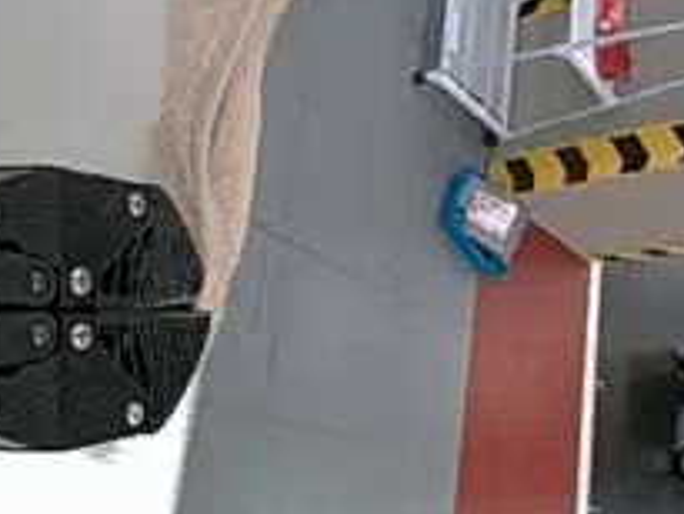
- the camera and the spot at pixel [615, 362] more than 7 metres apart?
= No
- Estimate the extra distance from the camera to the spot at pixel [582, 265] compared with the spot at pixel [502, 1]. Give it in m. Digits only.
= 0.47
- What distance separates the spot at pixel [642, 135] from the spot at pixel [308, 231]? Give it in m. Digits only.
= 1.04
